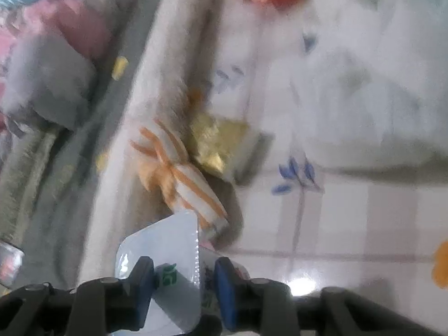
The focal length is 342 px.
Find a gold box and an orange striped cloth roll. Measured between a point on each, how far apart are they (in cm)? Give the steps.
Gold box: at (222, 148), depth: about 31.6 cm
Orange striped cloth roll: at (177, 177), depth: about 31.9 cm
Offset across the image: about 5.1 cm
Depth offset = 31.9 - 31.6 = 0.3 cm
Straight-line distance = sqrt(offset across the image^2 + depth offset^2) = sqrt(5.1^2 + 0.3^2) = 5.1 cm
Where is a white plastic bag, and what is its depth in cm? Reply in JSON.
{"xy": [405, 45], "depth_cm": 13.2}
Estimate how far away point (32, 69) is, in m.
0.591
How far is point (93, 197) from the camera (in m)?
0.397
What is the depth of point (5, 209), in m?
0.639
